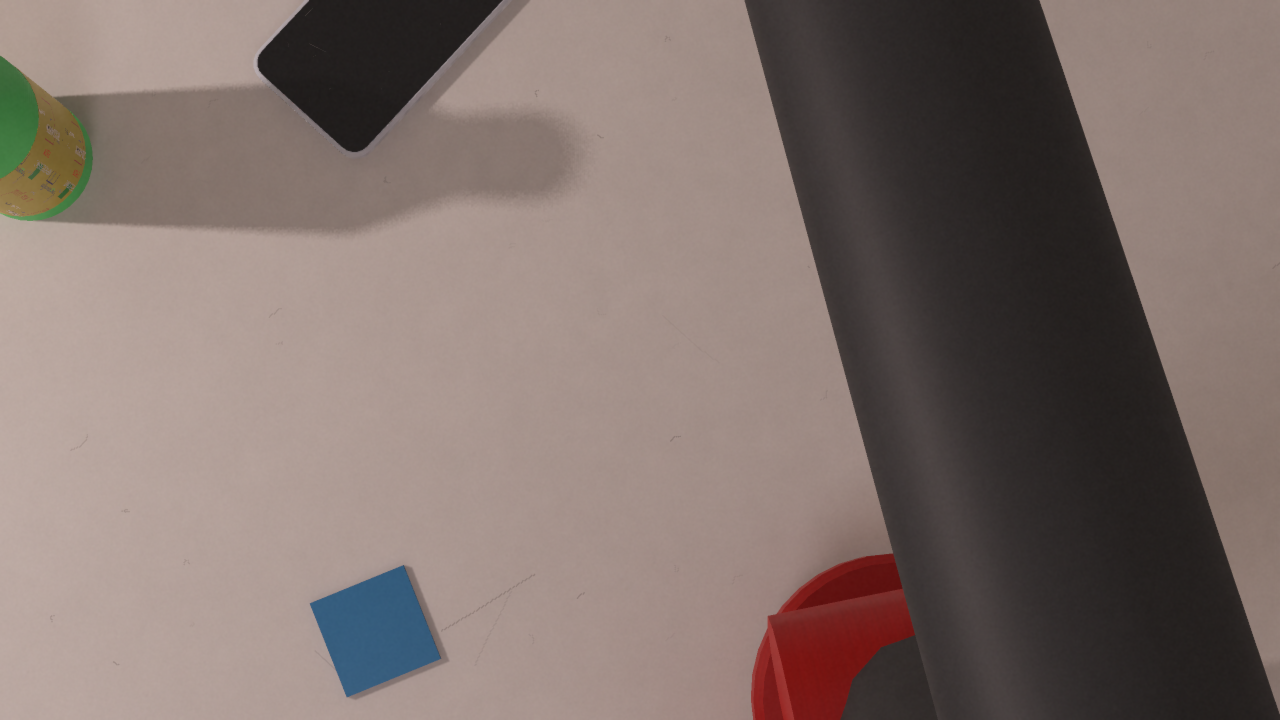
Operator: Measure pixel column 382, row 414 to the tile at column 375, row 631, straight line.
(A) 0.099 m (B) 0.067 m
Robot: A
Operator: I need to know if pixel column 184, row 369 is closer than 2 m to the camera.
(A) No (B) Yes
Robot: B
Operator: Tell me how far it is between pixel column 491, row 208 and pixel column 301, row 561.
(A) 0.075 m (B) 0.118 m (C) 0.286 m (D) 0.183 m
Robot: D
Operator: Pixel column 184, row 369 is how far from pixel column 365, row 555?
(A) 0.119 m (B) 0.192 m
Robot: A
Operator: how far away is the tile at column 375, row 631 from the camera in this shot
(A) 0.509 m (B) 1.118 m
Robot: B
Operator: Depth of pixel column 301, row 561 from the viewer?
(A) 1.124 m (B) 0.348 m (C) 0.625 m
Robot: A
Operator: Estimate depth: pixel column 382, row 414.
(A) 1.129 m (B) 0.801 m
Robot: A
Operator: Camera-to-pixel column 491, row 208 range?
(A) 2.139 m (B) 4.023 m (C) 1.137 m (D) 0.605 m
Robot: C
